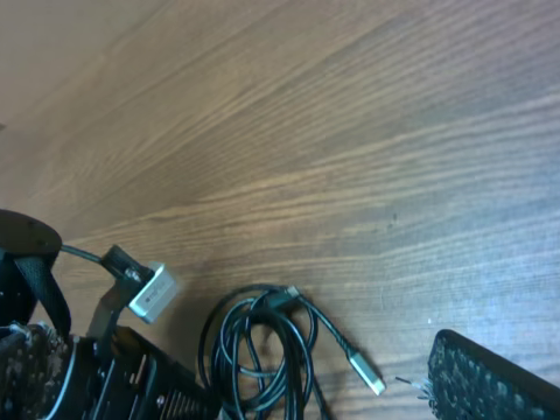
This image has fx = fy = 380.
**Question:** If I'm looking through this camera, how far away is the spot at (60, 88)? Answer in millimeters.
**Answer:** The camera is 757 mm from the spot at (60, 88).

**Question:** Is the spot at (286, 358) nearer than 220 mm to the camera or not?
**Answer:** Nope

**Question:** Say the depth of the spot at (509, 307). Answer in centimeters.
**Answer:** It's roughly 23.7 cm from the lens.

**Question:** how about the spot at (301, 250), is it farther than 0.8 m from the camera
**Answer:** Nope

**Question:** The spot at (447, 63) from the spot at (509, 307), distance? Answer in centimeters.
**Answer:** About 18.4 cm, straight-line.

